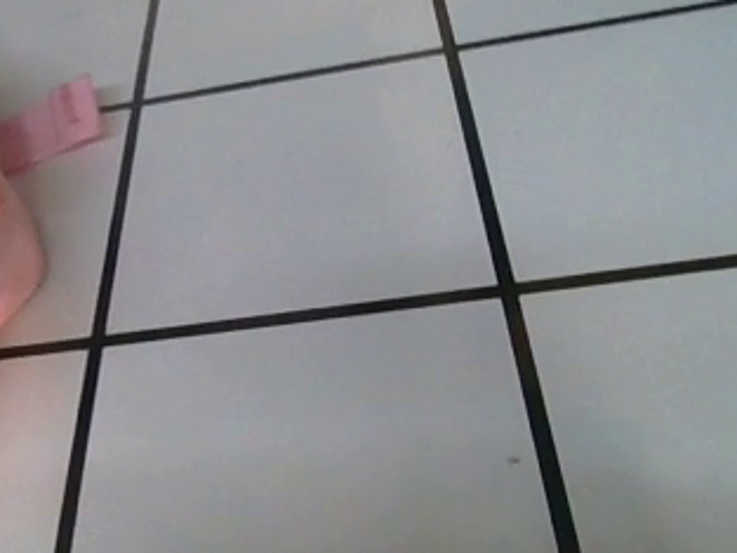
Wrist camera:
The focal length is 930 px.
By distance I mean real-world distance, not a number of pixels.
The distance from pixel x=154, y=90 to pixel x=137, y=337 is 10.6cm.
Pixel x=439, y=370 appears at a camera distance of 20.8cm.
The distance from the camera to pixel x=137, y=337 is 22.5cm.
Of pixel x=173, y=394 and pixel x=45, y=125, the one in front from the camera's view is pixel x=173, y=394.
Relative to the camera, pixel x=448, y=144 sits at a depth of 26.0cm.
From the lens, pixel x=154, y=90 is about 29.7cm away.
The camera is separated from pixel x=344, y=36 by 30.3cm.
The Euclidean distance from pixel x=173, y=394 to pixel x=45, y=125 measures 11.7cm.
